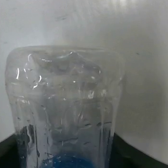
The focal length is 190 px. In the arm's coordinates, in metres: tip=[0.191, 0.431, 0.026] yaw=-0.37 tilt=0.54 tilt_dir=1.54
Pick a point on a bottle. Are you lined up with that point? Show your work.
Bottle: pixel (65, 98)
Going straight down, the gripper lands at: (69, 125)
Error right in the picture ≈ 0.003 m
Error up in the picture ≈ 0.029 m
Picture right, in the arm's axes = (cos(yaw), sin(yaw)) = (cos(-0.37), sin(-0.37)) = (0.932, -0.362)
Picture up, in the arm's axes = (-sin(yaw), cos(yaw)) = (0.362, 0.932)
Move = error right × picture right + error up × picture up = 0.003 × (0.932, -0.362) + 0.029 × (0.362, 0.932) = (0.013, 0.026) m
Goal = tip + move = (0.191, 0.431) + (0.013, 0.026) = (0.204, 0.457) m
Distance to move = √(0.013² + 0.026²) = 0.029 m
Lined up (within 0.02 m)? 0.029 ≥ 0.02, so no
